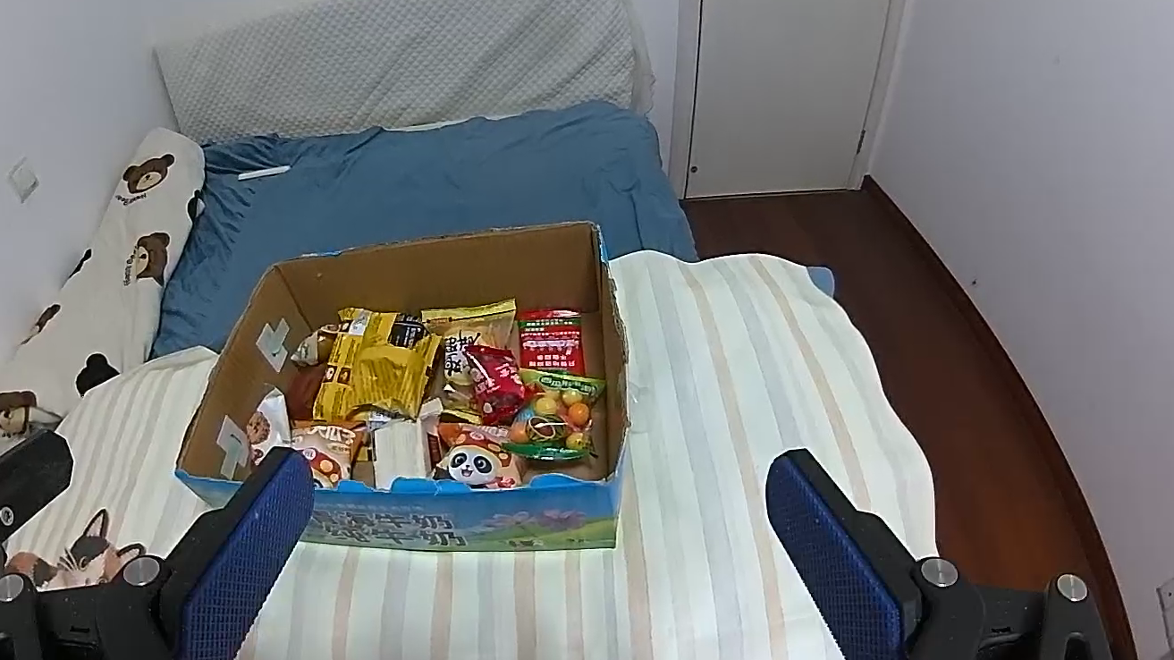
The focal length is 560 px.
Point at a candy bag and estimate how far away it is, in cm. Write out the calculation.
Location: (553, 423)
Endpoints: (521, 411), (591, 426)
Size in the image = sqrt((591 - 521)**2 + (426 - 411)**2) = 72 px
Actual size ~ 5.4 cm
Depth = focal length * actual size / size in the image = 560 * 5.4 / 72 = 42.0 cm
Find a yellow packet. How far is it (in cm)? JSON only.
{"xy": [380, 359], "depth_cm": 43.6}
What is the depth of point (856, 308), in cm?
156.3
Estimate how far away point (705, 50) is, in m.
1.61
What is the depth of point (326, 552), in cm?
38.6
